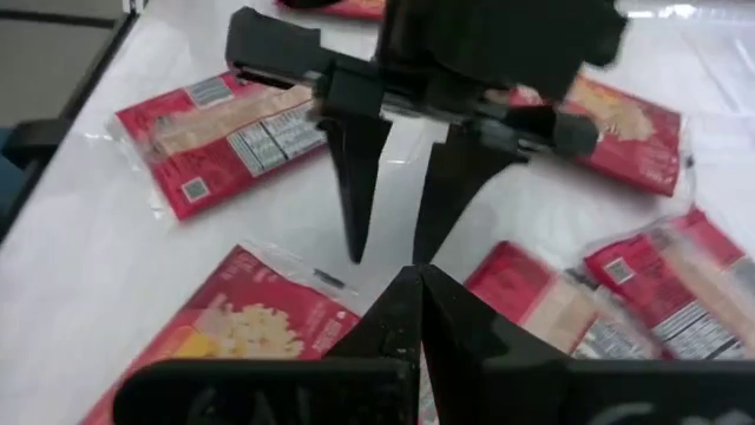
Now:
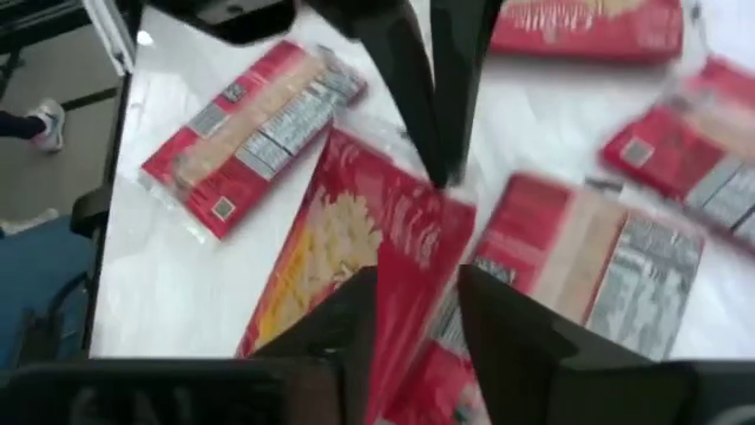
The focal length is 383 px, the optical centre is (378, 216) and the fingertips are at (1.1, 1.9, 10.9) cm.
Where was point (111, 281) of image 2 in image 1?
[32, 224]
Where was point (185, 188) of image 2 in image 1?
[160, 154]
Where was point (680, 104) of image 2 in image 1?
[663, 240]
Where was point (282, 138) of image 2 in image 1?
[282, 139]
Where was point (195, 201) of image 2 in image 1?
[166, 171]
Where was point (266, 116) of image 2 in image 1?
[273, 110]
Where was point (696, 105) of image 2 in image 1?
[676, 245]
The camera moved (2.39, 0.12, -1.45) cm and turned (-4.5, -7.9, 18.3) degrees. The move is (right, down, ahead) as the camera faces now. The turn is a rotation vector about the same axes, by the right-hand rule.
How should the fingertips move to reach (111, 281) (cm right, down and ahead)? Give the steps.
In image 1: (32, 224)
Lens distortion: small
With the camera's turn undone = (32, 224) rotated by (4.5, 7.9, -18.3) degrees = (132, 284)
Shift in x = 132 − 111 = 21 px
Pixels from centre = 132 − 378 = -246 px
Depth = (focal length × move right − pixels from centre × move ahead) / shift = (383 × 2.39 − (-246) × (-1.45)) / 21 = (915.37 − 356.7) / 21 = 558.67 / 21 = 26.6 cm
Right of the camera ≈ -18.8 cm
Down from the camera ≈ 4.6 cm
Offset = (right, down, depth) − fingertips = (-18.8, 4.6, 26.6) − (1.1, 1.9, 10.9) = (-19.9, 2.7, 15.7) cm
Between the fingers? no
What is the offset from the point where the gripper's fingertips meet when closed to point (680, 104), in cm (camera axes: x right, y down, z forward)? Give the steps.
In image 1: (663, 240)
Lens distortion: small
With the camera's turn undone = (663, 240) rotated by (4.5, 7.9, -18.3) degrees = (744, 100)
Shift in x = 744 − 680 = 64 px
Pixels from centre = 744 − 378 = 366 px
Depth = (focal length × move right − pixels from centre × move ahead) / shift = (383 × 2.39 − 366 × (-1.45)) / 64 = (915.37 − (-530.7)) / 64 = 1446.07 / 64 = 22.6 cm
Right of the camera ≈ 18.0 cm
Down from the camera ≈ -6.7 cm
Offset = (right, down, depth) − fingertips = (18.0, -6.7, 22.6) − (1.1, 1.9, 10.9) = (16.9, -8.6, 11.7) cm
Between the fingers? no
